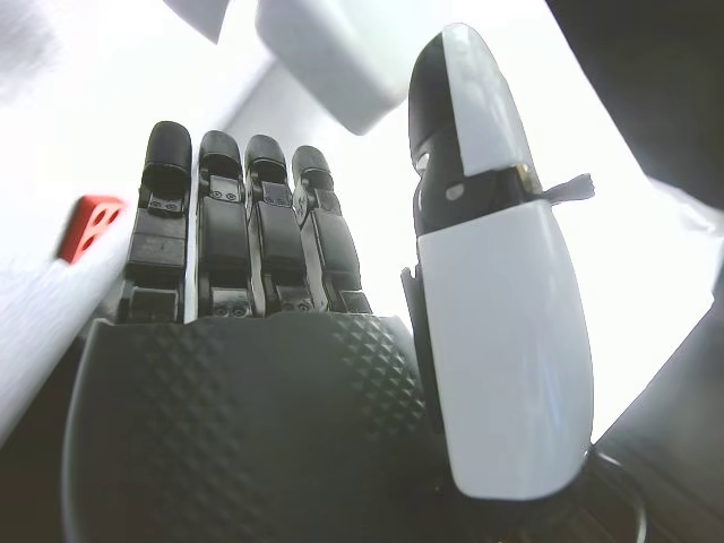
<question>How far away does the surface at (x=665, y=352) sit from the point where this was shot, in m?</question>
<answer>0.686 m</answer>
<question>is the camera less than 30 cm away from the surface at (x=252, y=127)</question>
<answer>no</answer>
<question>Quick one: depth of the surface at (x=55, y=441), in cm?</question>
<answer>53.4 cm</answer>
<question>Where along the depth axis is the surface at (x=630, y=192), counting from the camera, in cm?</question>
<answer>54.7 cm</answer>
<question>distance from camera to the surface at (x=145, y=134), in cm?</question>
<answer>23.7 cm</answer>
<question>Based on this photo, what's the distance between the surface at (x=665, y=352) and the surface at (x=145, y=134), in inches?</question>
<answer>33.4 in</answer>
